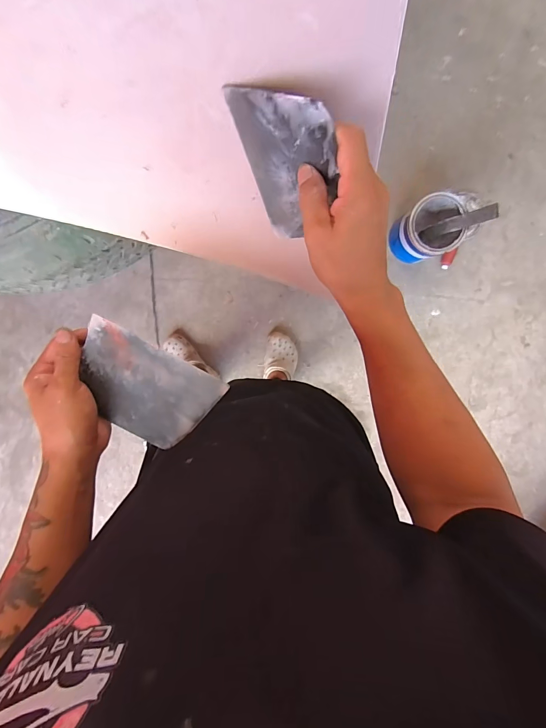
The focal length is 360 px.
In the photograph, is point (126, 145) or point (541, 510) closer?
point (126, 145)

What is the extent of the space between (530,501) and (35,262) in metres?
1.650

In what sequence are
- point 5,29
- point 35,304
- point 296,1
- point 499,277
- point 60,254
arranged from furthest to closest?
point 35,304 > point 499,277 > point 60,254 > point 5,29 > point 296,1

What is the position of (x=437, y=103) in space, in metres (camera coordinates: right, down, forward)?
(0.507, -0.806, 1.108)

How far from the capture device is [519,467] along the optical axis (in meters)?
1.328

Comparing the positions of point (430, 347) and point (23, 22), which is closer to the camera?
point (23, 22)

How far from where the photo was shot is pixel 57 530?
32.0 centimetres

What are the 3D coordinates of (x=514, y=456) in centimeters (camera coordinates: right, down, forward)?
(89.2, 34.0, 132.4)

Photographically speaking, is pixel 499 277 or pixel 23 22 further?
pixel 499 277

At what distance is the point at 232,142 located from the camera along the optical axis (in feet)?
1.034

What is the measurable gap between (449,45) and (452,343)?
0.954m

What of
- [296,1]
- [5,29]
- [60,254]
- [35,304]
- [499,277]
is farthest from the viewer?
[35,304]

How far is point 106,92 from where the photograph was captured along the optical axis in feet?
0.953

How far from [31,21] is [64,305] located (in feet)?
3.845

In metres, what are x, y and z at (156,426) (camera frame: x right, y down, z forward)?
(-0.119, 0.064, 0.367)

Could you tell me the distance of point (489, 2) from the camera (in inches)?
41.46

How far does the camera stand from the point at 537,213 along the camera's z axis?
119.3 cm

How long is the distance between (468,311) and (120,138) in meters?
1.224

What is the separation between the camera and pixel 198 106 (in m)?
0.291

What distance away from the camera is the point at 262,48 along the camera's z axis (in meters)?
0.258

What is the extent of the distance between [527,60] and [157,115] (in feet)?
4.411

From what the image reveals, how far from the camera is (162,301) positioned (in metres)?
1.257

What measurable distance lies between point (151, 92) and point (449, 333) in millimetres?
1236
